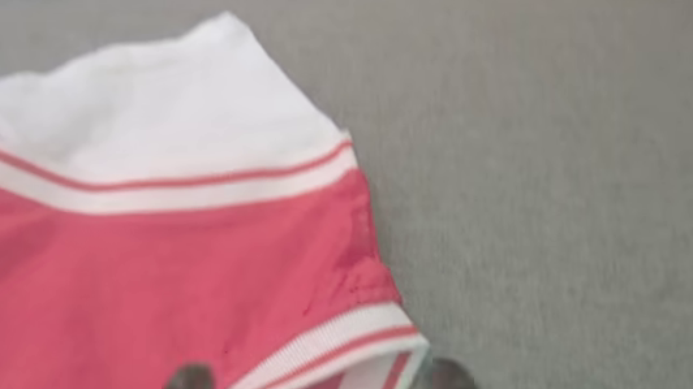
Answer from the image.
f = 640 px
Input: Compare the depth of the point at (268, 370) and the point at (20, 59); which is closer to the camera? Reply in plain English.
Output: The point at (268, 370), by the look of it.
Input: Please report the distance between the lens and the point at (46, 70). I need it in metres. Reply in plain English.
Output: Somewhere near 0.302 m.
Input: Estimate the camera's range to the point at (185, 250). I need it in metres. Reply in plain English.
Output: Estimated at 0.222 m.
